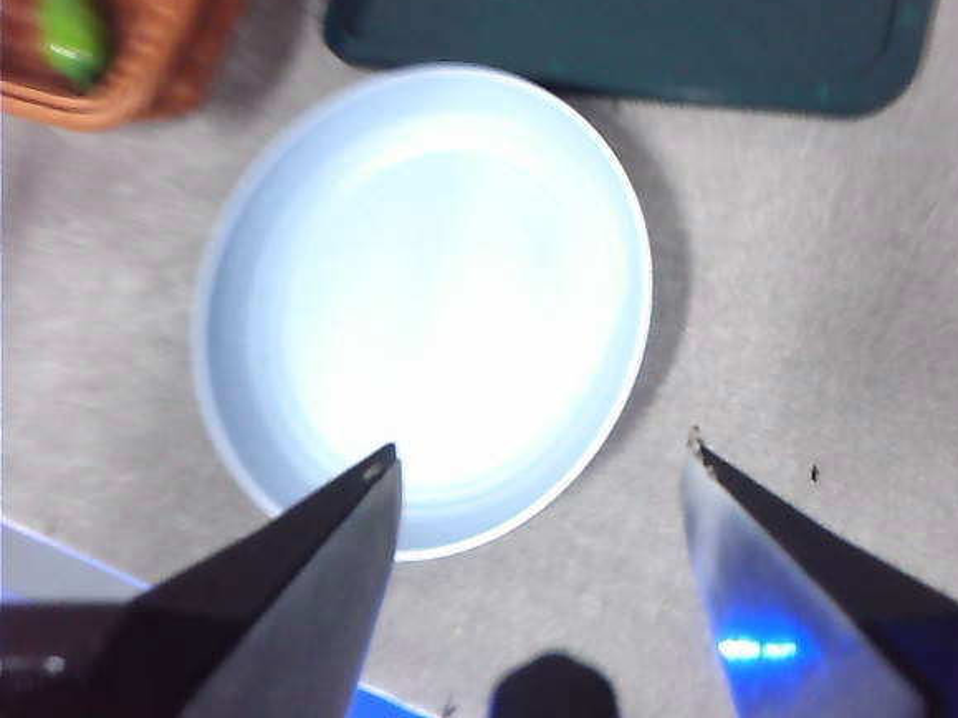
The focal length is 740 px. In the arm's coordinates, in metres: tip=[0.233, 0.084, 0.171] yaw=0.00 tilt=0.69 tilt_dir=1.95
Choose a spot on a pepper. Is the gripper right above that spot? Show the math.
Pepper: pixel (75, 43)
Going straight down, the gripper lands at: (671, 511)
Offset right in the image ≈ -0.270 m
Offset up in the image ≈ 0.213 m
Image right, in the arm's axes = (cos(yaw), sin(yaw)) = (cos(0.00), sin(0.00)) = (1.000, 0.000)
Image up, in the arm's axes = (-sin(yaw), cos(yaw)) = (0.000, 1.000)
Move = offset right × image right + offset up × image up = -0.270 × (1.000, 0.000) + 0.213 × (0.000, 1.000) = (-0.270, 0.213) m
New position = tip + move = (0.233, 0.084) + (-0.270, 0.213) = (-0.037, 0.297) m
Length of the move = √((-0.270)² + 0.213²) = 0.344 m
Lined up (within 0.02 m)? 0.344 ≥ 0.02, so no
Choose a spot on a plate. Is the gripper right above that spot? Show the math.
Plate: pixel (424, 280)
Going straight down, the gripper lands at: (671, 511)
Offset right in the image ≈ -0.104 m
Offset up in the image ≈ 0.096 m
Image right, in the arm's axes = (cos(yaw), sin(yaw)) = (cos(0.00), sin(0.00)) = (1.000, 0.000)
Image up, in the arm's axes = (-sin(yaw), cos(yaw)) = (0.000, 1.000)
Move = offset right × image right + offset up × image up = -0.104 × (1.000, 0.000) + 0.096 × (0.000, 1.000) = (-0.104, 0.096) m
New position = tip + move = (0.233, 0.084) + (-0.104, 0.096) = (0.129, 0.180) m
Length of the move = √((-0.104)² + 0.096²) = 0.142 m
Lined up (within 0.02 m)? 0.142 ≥ 0.02, so no
